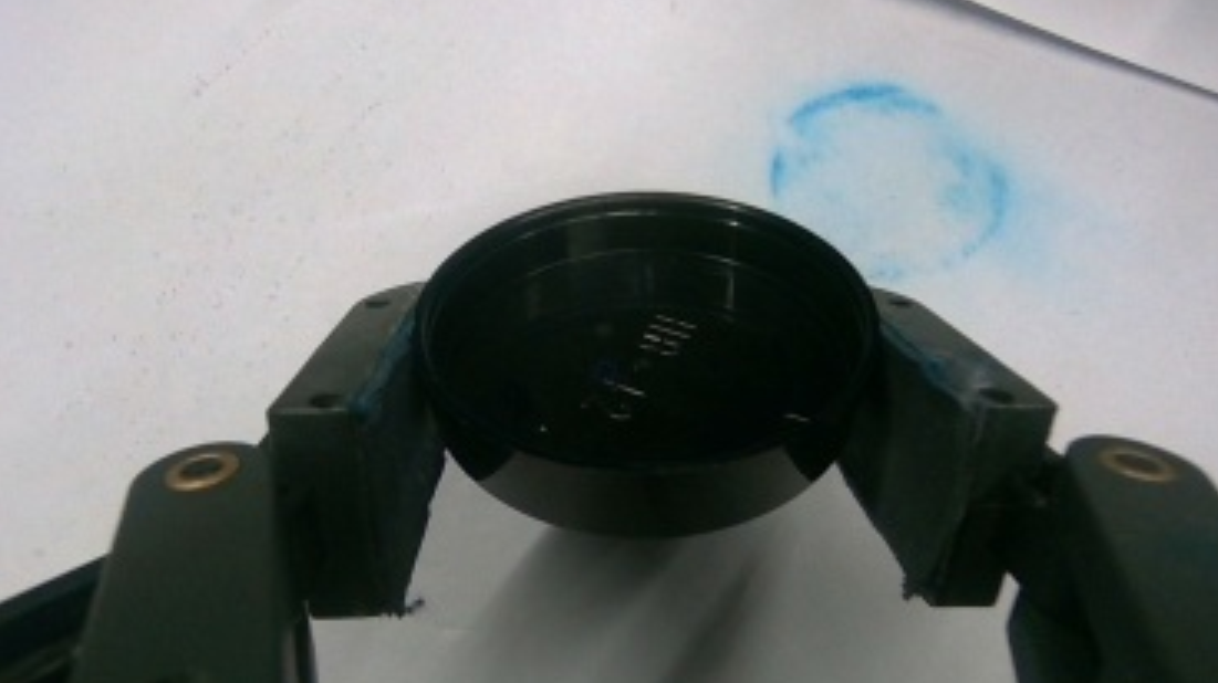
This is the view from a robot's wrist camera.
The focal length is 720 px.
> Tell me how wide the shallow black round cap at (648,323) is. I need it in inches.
1.9 inches
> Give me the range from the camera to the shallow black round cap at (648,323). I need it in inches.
3.9 inches
